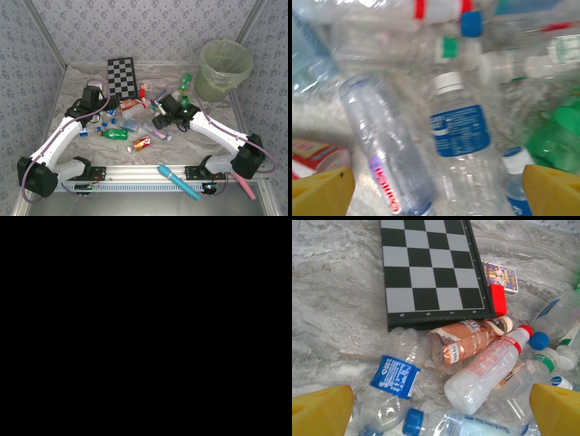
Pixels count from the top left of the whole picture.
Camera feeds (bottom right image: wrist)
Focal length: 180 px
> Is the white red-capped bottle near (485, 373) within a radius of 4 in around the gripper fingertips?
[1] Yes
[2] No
[2] No
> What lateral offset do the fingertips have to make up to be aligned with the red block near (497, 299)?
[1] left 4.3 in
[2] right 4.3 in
[2] right 4.3 in
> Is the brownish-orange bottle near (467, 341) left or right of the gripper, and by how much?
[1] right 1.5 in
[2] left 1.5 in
[1] right 1.5 in
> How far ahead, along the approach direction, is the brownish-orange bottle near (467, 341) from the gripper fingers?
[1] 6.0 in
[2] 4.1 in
[1] 6.0 in
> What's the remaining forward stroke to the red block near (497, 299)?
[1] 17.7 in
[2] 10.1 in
[2] 10.1 in
